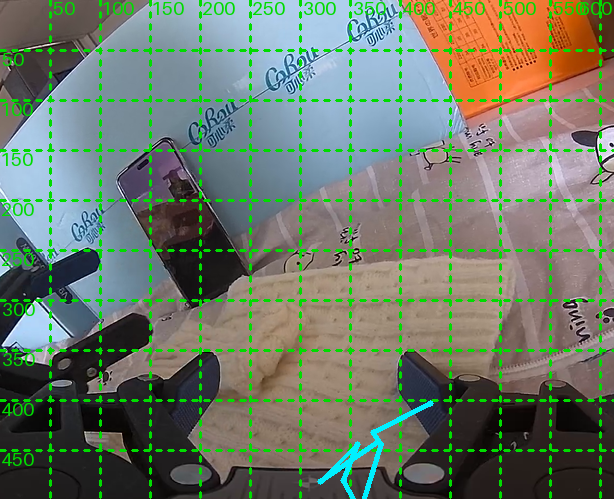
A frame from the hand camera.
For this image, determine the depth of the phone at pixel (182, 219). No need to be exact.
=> 14 in
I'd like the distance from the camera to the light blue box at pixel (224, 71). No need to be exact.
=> 13 in
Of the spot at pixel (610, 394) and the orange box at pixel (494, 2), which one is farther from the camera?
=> the orange box at pixel (494, 2)
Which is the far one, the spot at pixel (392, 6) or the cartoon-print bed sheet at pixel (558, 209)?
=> the spot at pixel (392, 6)
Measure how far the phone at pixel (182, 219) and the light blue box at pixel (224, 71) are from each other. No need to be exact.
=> 6 in
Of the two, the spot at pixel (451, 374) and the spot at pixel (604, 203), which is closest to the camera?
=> the spot at pixel (451, 374)
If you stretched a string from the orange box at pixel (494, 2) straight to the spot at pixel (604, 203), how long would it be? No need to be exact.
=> 11 in
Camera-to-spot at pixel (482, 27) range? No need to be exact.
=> 13 in
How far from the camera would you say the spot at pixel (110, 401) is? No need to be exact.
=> 3 in
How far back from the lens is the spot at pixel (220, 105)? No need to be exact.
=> 13 in
